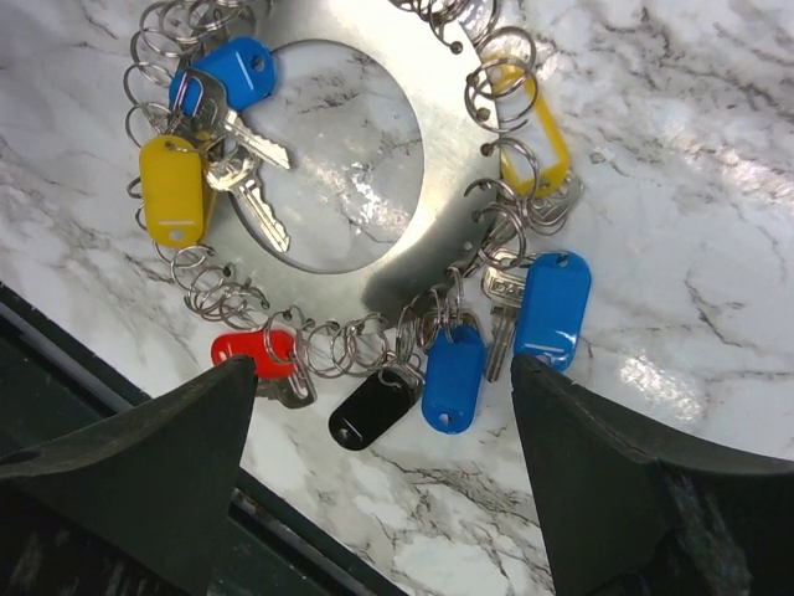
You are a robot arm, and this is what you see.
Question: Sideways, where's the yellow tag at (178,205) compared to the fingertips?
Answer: 8.4 cm to the left

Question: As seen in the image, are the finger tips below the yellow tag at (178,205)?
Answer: Yep

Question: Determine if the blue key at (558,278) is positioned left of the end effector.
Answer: Nope

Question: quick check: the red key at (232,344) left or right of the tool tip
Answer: Left

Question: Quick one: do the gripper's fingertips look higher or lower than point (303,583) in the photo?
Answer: Higher

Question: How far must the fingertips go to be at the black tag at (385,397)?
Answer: 6.0 cm

